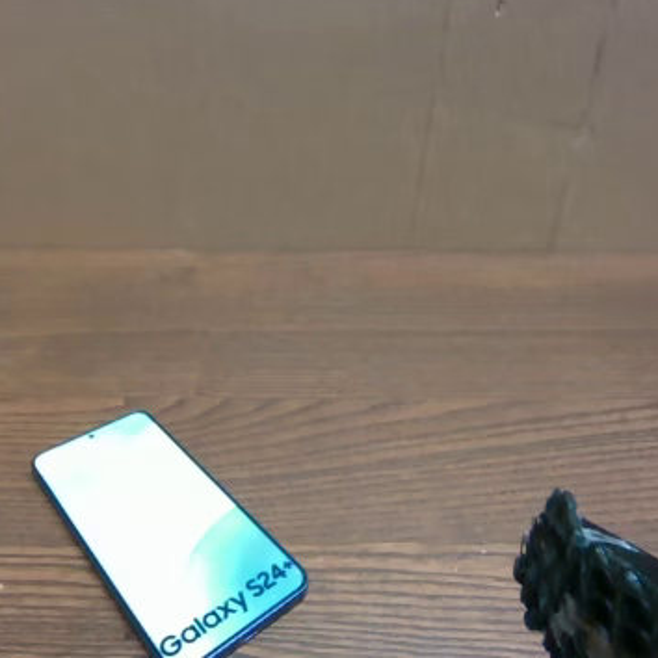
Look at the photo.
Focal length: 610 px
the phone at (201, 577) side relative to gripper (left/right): left
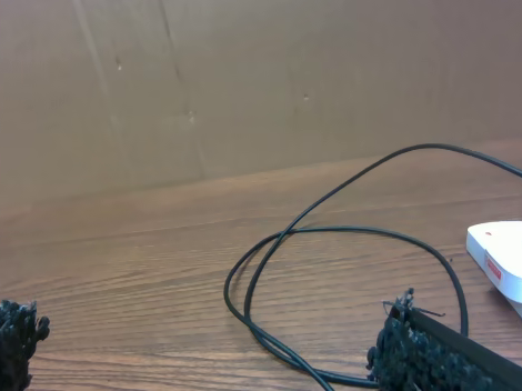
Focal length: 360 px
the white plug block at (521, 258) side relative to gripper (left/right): right
